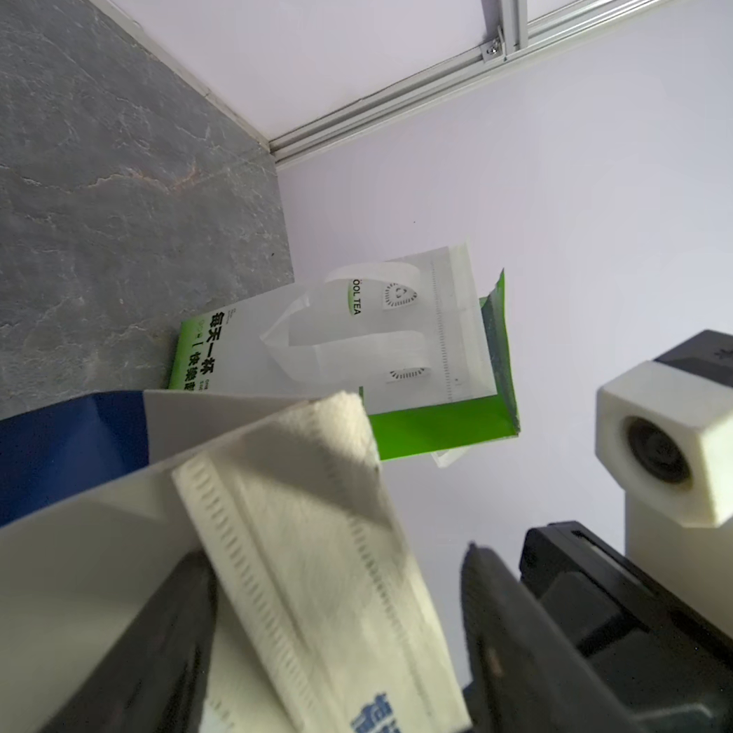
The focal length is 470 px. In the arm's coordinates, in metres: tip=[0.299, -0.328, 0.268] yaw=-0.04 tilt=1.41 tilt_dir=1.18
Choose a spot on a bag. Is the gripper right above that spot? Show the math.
Bag: at (391, 331)
Spot straight below the gripper: (329, 577)
Error right in the picture ≈ 0.153 m
Error up in the picture ≈ 0.179 m
Picture right, in the arm's axes = (cos(yaw), sin(yaw)) = (cos(-0.04), sin(-0.04)) = (0.999, -0.040)
Picture up, in the arm's axes = (-sin(yaw), cos(yaw)) = (0.040, 0.999)
Move = error right × picture right + error up × picture up = 0.153 × (0.999, -0.040) + 0.179 × (0.040, 0.999) = (0.160, 0.173) m
Target = tip + move = (0.299, -0.328) + (0.160, 0.173) = (0.459, -0.155) m
Distance to move = √(0.160² + 0.173²) = 0.236 m
Lined up (within 0.02 m)? 0.236 ≥ 0.02, so no
